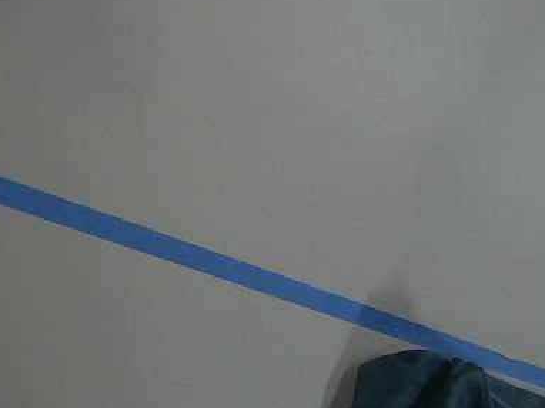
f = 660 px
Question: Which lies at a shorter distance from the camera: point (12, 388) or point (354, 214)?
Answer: That's point (12, 388).

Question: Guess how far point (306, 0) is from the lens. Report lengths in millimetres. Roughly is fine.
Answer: It's roughly 303 mm from the lens.

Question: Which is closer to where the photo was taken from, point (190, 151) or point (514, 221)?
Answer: Pretty sure it's point (190, 151).

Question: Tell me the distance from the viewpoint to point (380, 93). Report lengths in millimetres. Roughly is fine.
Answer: 317 mm.

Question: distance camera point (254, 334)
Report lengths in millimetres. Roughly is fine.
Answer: I'd estimate 297 mm.

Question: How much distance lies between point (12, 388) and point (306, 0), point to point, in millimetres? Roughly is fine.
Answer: That's roughly 205 mm.

